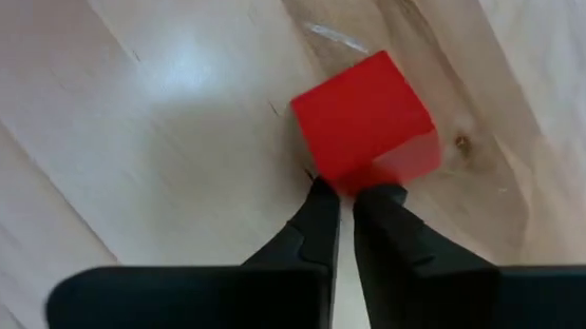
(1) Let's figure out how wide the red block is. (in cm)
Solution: approx. 3.1cm
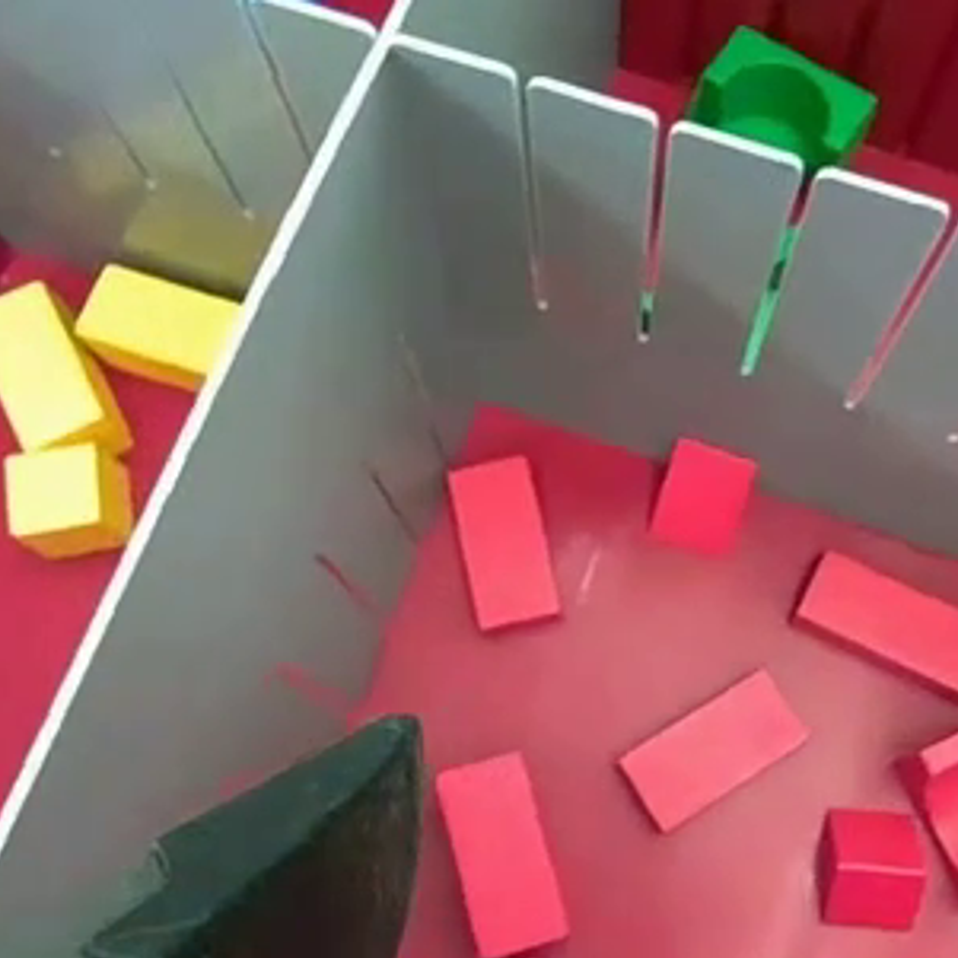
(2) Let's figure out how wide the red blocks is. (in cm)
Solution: approx. 2.9cm
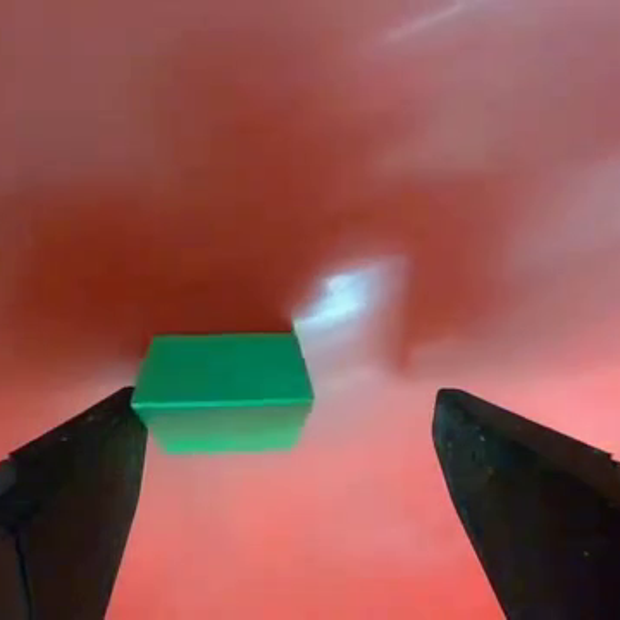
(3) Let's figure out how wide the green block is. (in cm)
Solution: approx. 3.1cm
